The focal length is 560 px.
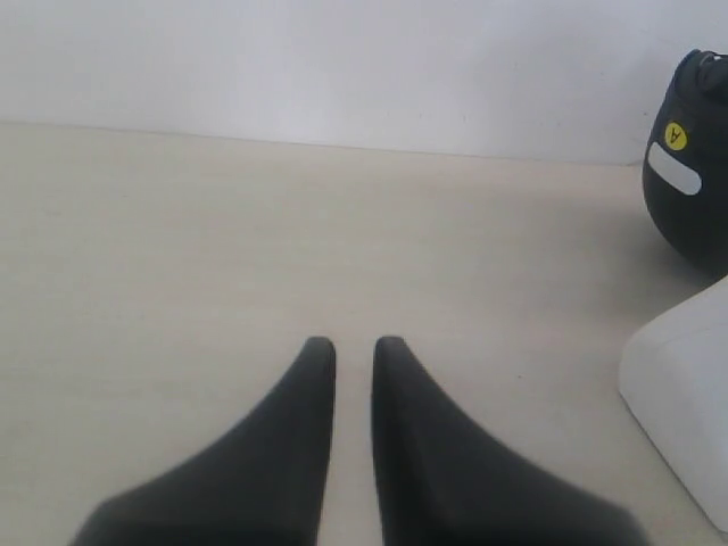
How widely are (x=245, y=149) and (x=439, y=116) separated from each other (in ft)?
0.779

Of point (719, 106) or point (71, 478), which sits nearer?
point (71, 478)

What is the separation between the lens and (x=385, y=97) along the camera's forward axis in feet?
2.164

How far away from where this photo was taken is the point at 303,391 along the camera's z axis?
8.9 centimetres

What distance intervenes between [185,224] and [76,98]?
275mm

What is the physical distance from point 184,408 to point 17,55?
0.517 meters

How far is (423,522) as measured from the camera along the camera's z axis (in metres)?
0.062

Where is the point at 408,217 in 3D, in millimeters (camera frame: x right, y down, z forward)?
(48, -30, 564)

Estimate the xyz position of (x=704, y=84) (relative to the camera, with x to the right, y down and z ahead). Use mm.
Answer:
(232, -110, 383)

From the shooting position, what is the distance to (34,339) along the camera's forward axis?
38.9 centimetres

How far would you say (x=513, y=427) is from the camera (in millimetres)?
349

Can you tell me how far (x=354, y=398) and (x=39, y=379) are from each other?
201 mm

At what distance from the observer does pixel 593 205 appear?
61.1 cm

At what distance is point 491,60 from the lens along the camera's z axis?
24.88 inches

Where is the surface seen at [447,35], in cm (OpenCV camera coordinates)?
(9.4, -23.2, 61.6)

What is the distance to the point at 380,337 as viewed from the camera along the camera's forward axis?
41.1cm

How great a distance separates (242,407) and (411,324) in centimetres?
14.1

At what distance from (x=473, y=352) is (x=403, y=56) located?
0.370 metres

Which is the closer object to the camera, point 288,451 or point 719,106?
point 288,451

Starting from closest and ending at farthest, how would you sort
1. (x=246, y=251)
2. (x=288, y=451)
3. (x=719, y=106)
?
1. (x=288, y=451)
2. (x=719, y=106)
3. (x=246, y=251)

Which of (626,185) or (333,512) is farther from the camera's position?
(626,185)

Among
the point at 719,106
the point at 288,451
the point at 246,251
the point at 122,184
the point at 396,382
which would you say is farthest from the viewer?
the point at 122,184

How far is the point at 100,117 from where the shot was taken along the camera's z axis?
2.248 feet
